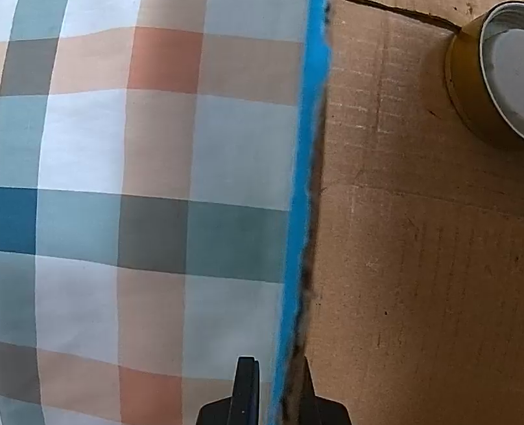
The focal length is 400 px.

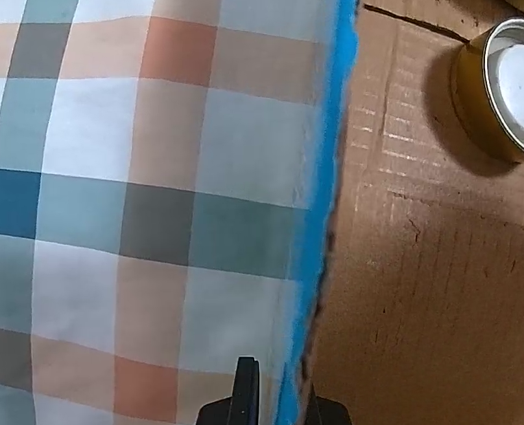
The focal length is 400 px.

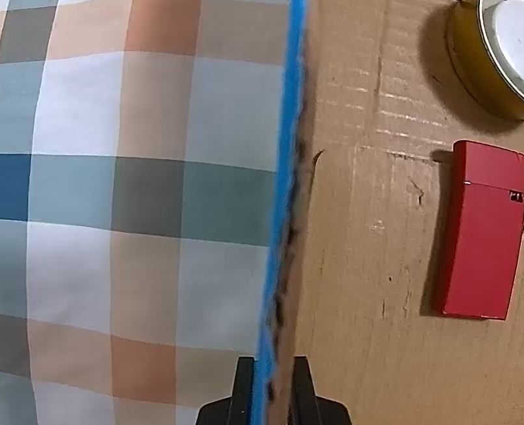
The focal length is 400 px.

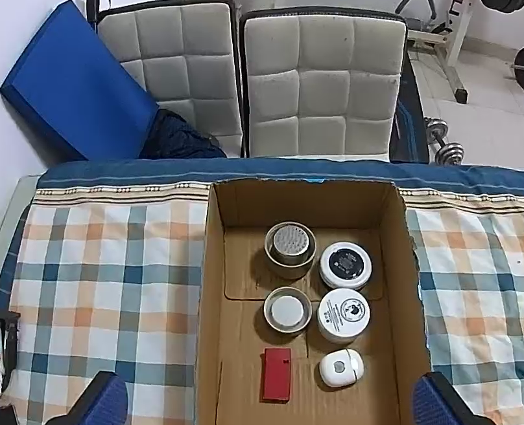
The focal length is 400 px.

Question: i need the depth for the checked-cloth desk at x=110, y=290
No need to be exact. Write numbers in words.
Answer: fifty-six centimetres

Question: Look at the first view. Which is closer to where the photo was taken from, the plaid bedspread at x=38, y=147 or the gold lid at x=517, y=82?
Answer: the gold lid

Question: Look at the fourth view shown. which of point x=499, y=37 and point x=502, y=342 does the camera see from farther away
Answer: point x=499, y=37

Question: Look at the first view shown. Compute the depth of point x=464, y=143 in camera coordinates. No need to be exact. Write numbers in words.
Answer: sixteen centimetres

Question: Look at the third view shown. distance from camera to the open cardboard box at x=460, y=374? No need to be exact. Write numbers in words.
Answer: fifteen centimetres

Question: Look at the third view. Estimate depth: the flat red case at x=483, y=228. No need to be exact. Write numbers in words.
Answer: fourteen centimetres

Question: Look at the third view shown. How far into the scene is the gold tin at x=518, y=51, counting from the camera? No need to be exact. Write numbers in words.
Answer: thirteen centimetres

